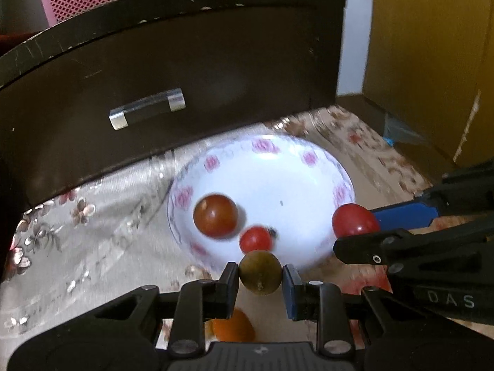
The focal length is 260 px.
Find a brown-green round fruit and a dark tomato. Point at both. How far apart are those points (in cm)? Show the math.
Brown-green round fruit: pixel (259, 268), depth ≈ 14.4 cm
Dark tomato: pixel (216, 214), depth ≈ 21.9 cm
Offset in the image plane ≈ 4.6 cm
Depth offset = 21.9 − 14.4 = 7.5 cm
Total distance = √(offset in the image plane² + depth offset²) = √(4.6² + 7.5²) = 8.8 cm
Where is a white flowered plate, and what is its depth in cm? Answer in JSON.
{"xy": [284, 183], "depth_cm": 28.2}
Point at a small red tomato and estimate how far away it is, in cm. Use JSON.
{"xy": [352, 219], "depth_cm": 16.1}
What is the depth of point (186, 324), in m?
0.07
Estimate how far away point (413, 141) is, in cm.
70.8
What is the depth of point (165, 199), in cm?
28.4
